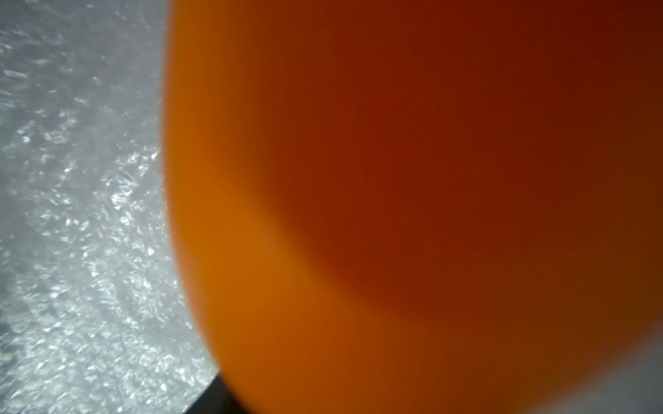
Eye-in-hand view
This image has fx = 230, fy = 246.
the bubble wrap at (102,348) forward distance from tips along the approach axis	1.6 centimetres.
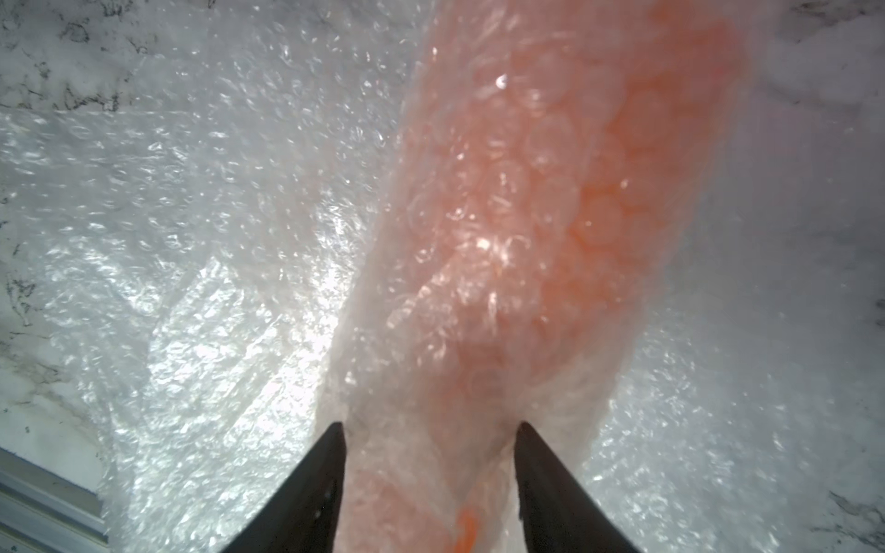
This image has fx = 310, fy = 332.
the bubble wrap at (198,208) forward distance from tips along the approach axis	8.8 centimetres.
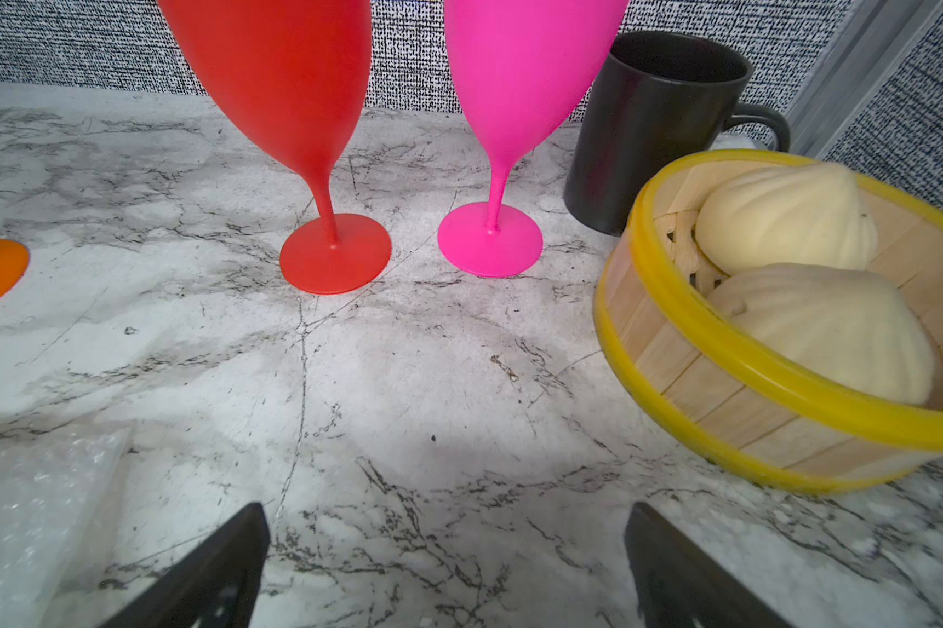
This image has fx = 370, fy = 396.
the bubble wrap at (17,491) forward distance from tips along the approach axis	5.0 centimetres.
